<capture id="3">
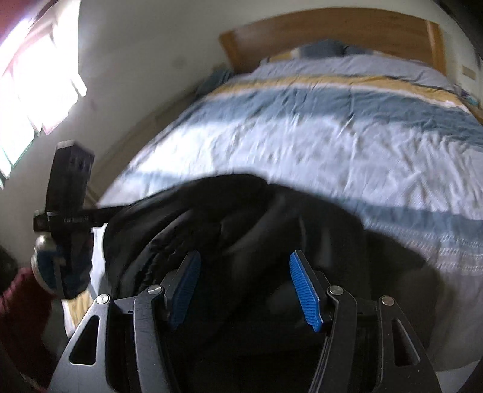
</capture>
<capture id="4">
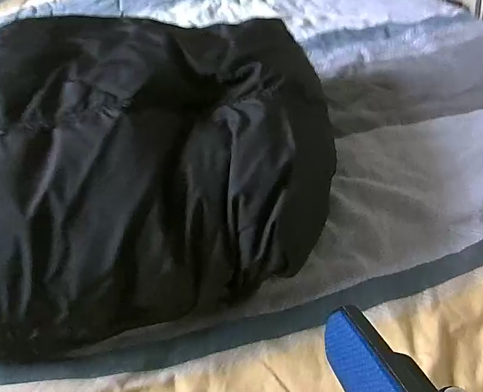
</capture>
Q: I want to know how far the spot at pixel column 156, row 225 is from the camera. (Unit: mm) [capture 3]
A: 178 millimetres
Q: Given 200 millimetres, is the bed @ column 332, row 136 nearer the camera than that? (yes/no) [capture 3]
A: No
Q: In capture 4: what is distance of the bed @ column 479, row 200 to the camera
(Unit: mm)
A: 387 millimetres
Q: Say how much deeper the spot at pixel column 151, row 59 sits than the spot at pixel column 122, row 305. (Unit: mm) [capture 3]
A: 1052 millimetres
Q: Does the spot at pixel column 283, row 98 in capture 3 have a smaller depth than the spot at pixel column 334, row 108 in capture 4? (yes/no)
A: No
